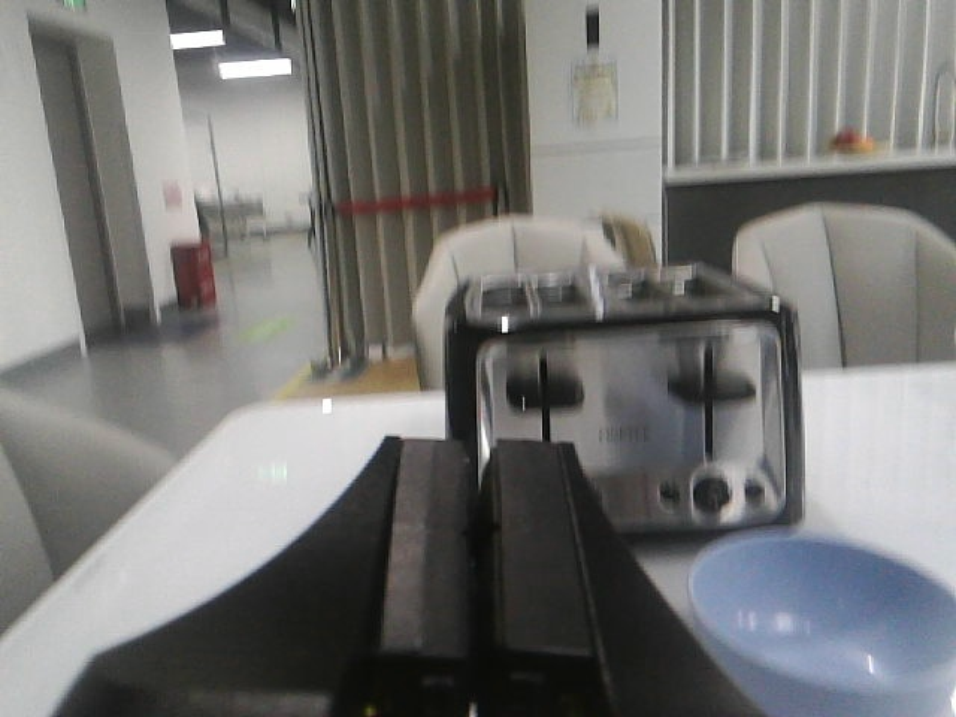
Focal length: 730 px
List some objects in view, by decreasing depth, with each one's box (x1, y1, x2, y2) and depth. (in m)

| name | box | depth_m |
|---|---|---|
| white chair | [412, 215, 624, 390] | 1.601 |
| white chair | [732, 203, 956, 367] | 1.383 |
| white chair | [0, 387, 175, 632] | 0.691 |
| silver black toaster | [445, 264, 804, 533] | 0.511 |
| blue bowl | [690, 530, 956, 717] | 0.427 |

